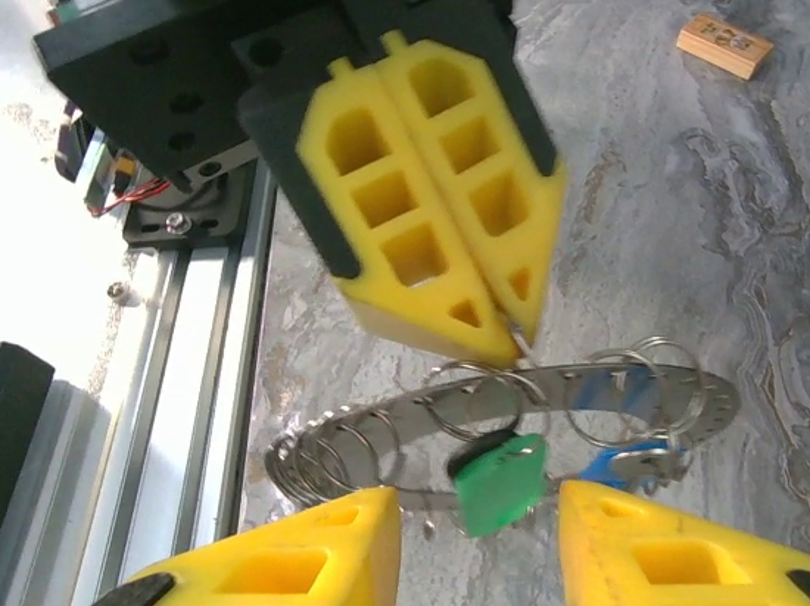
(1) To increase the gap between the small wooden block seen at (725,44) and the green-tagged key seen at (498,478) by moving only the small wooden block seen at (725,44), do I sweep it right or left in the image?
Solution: Right.
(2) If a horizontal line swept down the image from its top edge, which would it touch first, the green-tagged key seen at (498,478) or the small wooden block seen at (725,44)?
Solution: The small wooden block.
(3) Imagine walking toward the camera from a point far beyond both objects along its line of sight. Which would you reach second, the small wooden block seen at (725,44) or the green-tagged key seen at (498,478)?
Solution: The green-tagged key.
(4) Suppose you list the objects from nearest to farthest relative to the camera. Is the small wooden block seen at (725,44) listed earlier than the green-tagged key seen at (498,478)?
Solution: No.
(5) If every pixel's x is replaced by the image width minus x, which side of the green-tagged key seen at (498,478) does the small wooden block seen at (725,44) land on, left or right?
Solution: Left.
